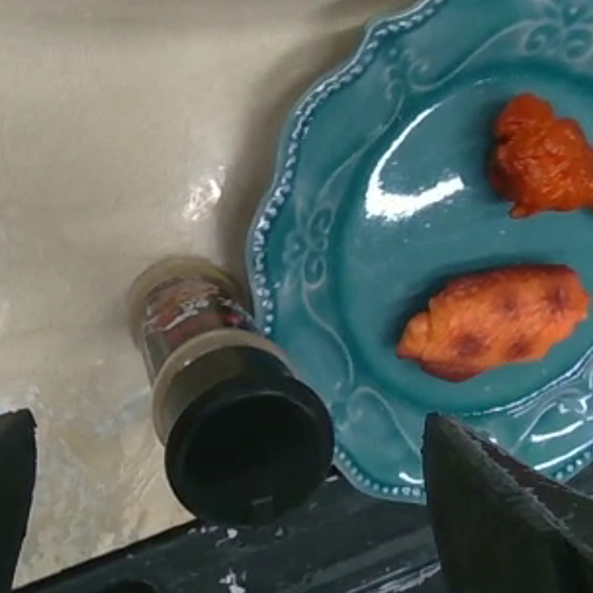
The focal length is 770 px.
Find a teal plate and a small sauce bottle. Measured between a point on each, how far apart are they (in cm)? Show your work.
Teal plate: pixel (380, 208), depth ~ 27.1 cm
Small sauce bottle: pixel (245, 433), depth ~ 17.5 cm
Offset in the image plane ~ 7.7 cm
Depth offset = 27.1 - 17.5 = 9.6 cm
Distance = sqrt(offset in the image plane**2 + depth offset**2) = sqrt(7.7**2 + 9.6**2) = 12.3 cm
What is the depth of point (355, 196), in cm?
26.6
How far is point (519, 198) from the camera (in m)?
0.26
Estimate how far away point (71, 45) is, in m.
0.23
